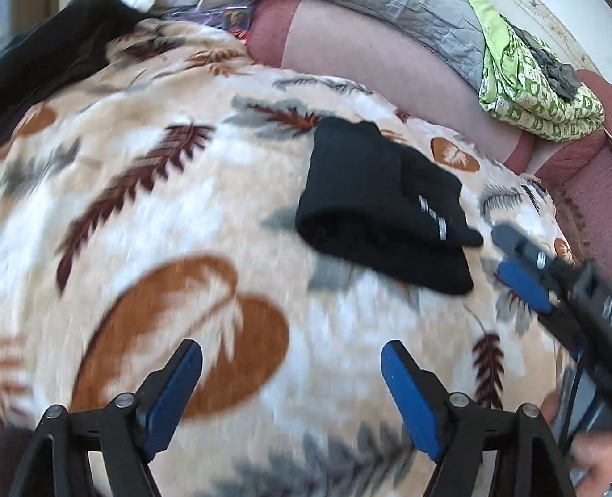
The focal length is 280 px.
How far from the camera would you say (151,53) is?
36.6cm

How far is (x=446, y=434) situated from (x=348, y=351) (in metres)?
0.125

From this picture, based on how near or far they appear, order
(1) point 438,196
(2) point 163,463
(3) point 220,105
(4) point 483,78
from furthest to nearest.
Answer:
(4) point 483,78 → (3) point 220,105 → (1) point 438,196 → (2) point 163,463

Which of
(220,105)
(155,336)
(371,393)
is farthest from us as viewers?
(220,105)

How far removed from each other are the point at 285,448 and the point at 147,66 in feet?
1.806

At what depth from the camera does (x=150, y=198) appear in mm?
204

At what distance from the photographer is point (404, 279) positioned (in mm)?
235

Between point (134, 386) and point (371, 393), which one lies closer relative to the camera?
point (134, 386)

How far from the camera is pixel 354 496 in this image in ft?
0.399

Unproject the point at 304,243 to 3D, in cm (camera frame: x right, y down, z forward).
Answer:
(-0.1, -0.4, 22.1)

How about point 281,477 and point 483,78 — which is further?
point 483,78

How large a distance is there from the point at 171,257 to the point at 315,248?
112mm

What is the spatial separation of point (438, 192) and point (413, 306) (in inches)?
5.01

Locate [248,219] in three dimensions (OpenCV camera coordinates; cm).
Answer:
(-4.8, -2.4, 22.3)

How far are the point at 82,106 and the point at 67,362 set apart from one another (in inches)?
13.06

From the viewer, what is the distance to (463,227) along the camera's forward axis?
0.770 ft

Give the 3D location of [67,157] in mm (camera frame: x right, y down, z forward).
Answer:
(-232, -96, 183)

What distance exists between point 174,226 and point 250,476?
186 millimetres

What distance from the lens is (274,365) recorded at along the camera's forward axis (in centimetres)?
16.1

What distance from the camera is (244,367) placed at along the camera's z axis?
15.4 centimetres

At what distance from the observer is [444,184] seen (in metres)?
0.280

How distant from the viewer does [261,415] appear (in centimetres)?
14.0

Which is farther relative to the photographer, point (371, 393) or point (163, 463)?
point (371, 393)
